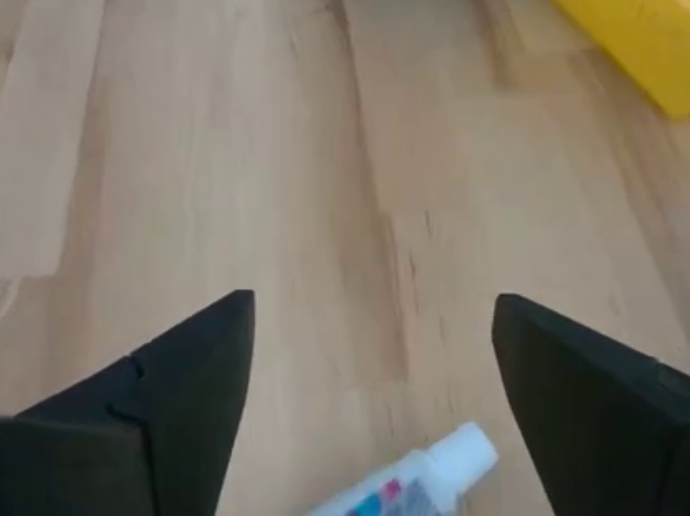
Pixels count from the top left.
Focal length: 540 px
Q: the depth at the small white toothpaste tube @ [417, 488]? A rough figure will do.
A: 17 cm
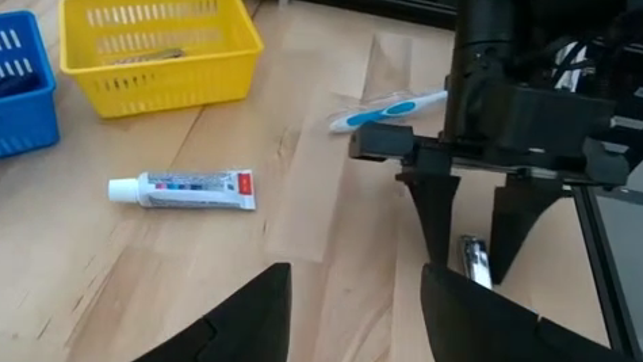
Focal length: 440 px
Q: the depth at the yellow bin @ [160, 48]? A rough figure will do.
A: 43 cm
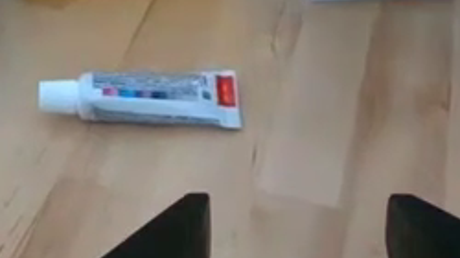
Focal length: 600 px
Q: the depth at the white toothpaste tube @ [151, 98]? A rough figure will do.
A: 30 cm
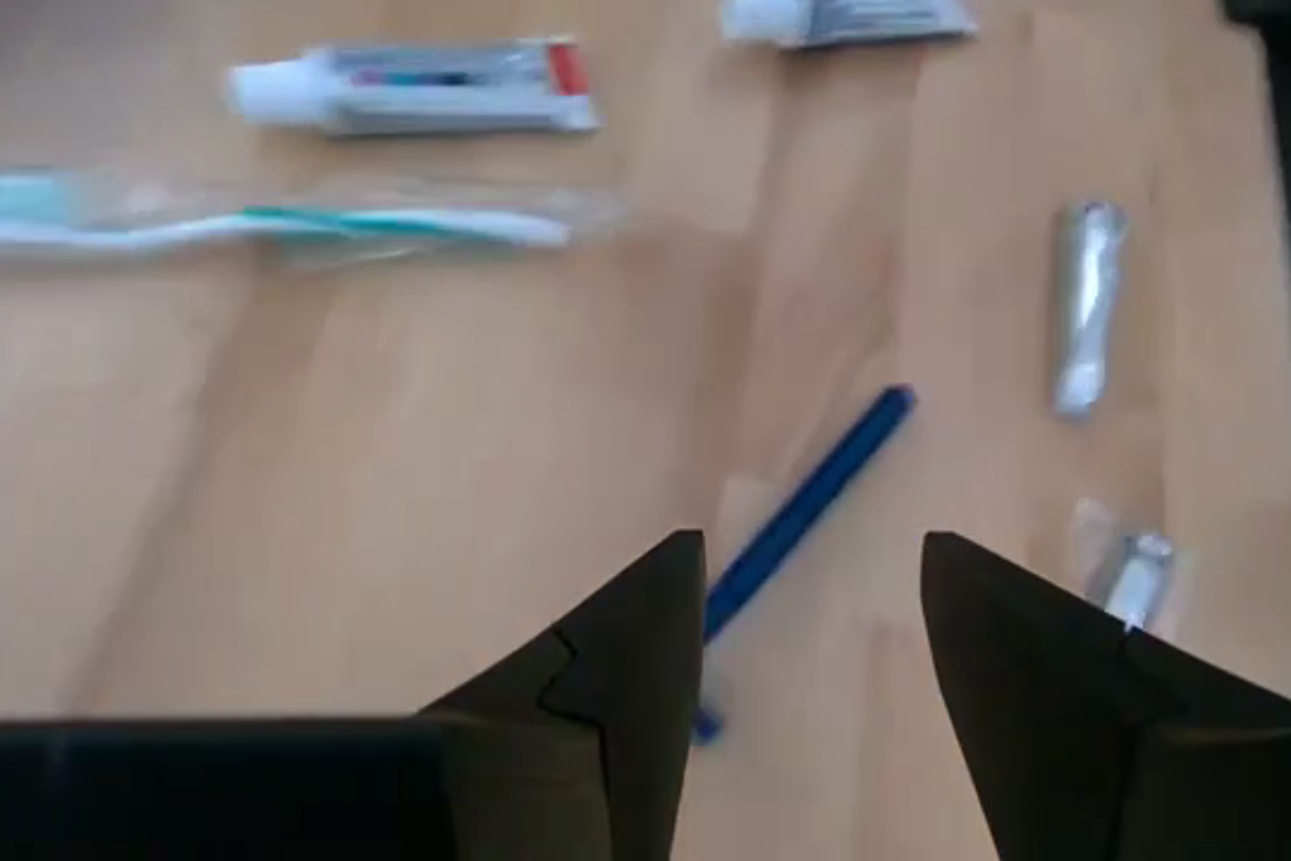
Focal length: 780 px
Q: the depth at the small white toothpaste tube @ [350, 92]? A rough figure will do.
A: 22 cm
